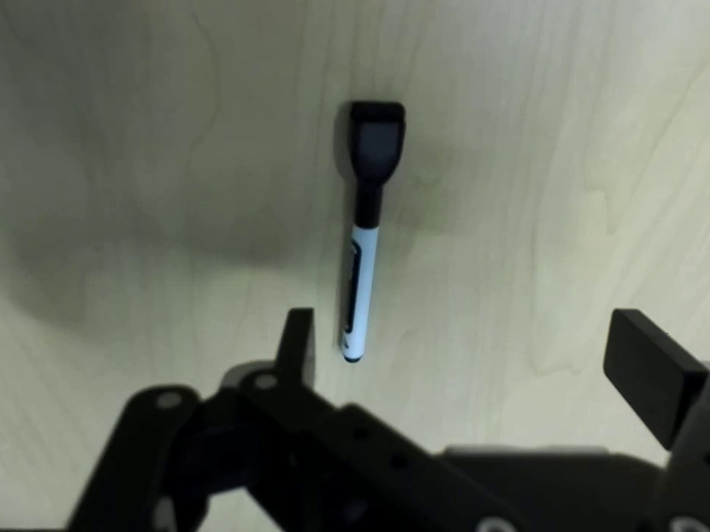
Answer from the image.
Tell me the distance from the viewpoint to the black marker near (x=377, y=143). Answer in cm. Format: JSON
Answer: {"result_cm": 18.4}
Distance of the table near (x=508, y=185) from the lens, in cm? Format: JSON
Answer: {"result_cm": 21.5}
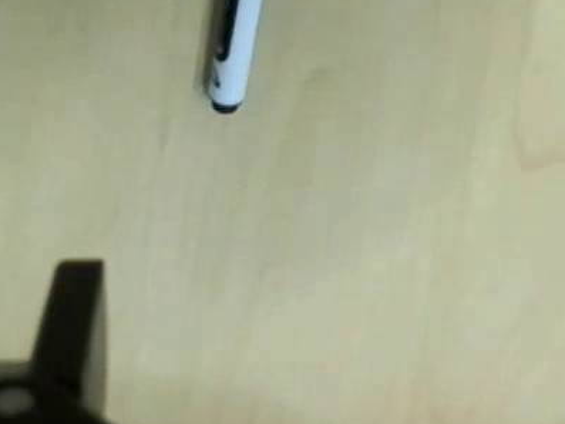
Tell me the distance from the viewpoint to point (x=477, y=345). Answer in cm. Format: JSON
Answer: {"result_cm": 42.6}
Distance of point (x=174, y=333) from the lens, in cm? Format: JSON
Answer: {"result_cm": 39.2}
